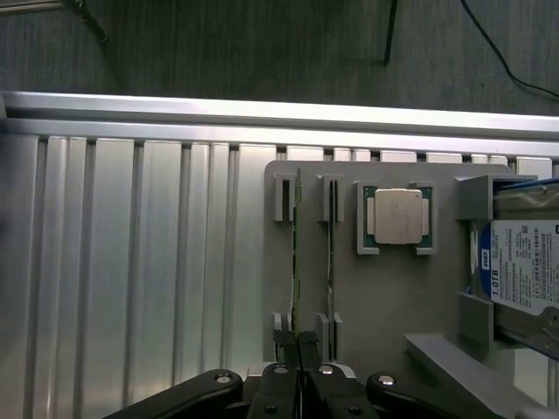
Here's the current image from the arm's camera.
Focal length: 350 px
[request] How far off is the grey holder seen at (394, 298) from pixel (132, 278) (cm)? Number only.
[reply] 22
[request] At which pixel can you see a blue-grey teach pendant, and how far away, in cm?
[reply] Not visible
